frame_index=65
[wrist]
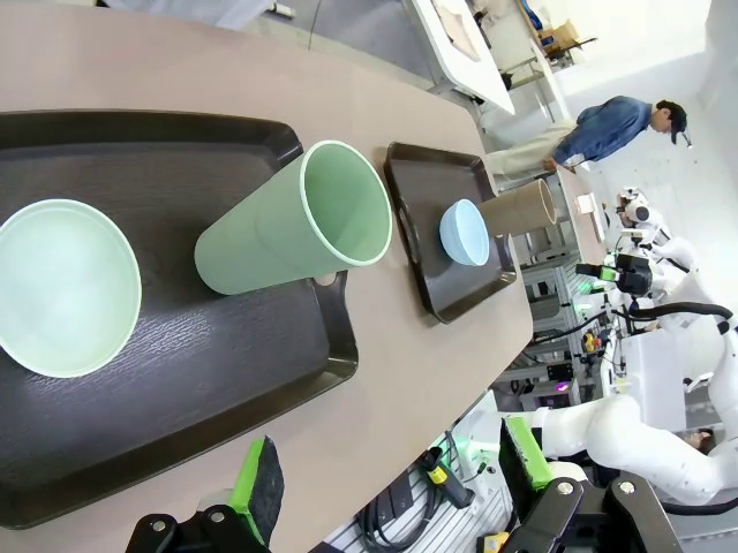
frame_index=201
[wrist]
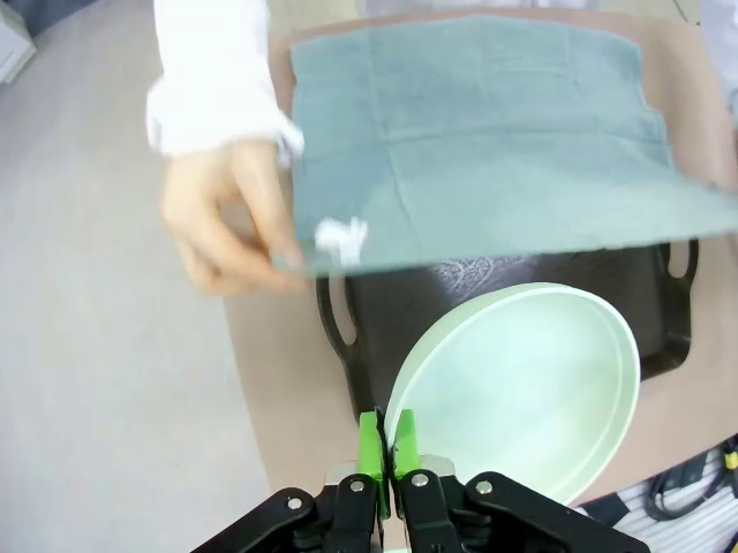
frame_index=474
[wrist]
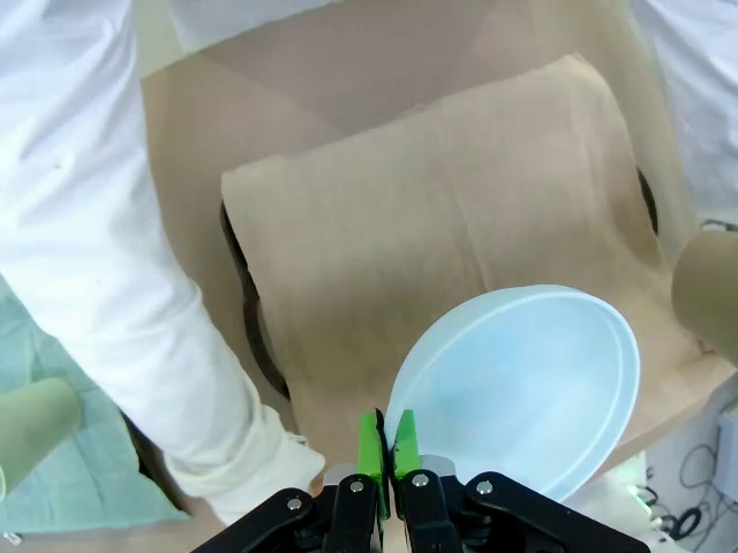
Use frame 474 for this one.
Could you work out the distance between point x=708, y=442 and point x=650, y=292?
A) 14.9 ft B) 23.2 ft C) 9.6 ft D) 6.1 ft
D
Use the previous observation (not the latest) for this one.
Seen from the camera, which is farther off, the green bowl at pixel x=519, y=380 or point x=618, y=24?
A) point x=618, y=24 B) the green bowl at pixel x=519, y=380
A
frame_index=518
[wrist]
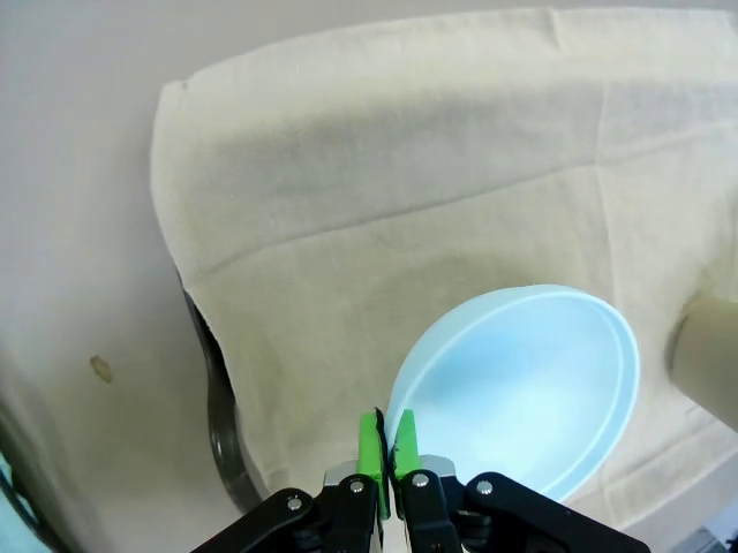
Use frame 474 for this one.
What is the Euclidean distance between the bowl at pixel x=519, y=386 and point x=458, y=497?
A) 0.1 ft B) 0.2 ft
B
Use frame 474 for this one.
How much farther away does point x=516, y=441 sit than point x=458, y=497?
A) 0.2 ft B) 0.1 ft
A
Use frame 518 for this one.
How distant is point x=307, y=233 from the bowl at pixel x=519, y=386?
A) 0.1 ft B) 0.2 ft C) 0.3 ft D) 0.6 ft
C
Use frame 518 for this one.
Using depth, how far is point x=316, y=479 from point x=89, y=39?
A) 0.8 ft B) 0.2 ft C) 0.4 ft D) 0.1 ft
A
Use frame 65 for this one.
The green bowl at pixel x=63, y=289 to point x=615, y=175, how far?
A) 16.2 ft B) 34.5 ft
A
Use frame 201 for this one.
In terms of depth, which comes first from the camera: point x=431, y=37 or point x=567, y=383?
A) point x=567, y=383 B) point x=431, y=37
A
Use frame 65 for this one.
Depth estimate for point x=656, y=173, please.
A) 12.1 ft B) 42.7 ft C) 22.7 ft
A
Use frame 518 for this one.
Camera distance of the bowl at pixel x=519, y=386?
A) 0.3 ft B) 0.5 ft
B
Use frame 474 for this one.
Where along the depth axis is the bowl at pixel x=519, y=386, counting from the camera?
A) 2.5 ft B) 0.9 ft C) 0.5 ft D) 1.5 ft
C
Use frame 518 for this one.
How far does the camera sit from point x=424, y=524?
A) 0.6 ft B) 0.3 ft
B
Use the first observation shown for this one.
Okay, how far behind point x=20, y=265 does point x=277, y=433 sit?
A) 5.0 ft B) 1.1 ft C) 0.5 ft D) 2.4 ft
C
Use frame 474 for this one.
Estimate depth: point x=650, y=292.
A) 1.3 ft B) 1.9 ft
A
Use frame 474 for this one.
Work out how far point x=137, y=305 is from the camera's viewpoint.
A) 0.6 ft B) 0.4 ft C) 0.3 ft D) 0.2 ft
A
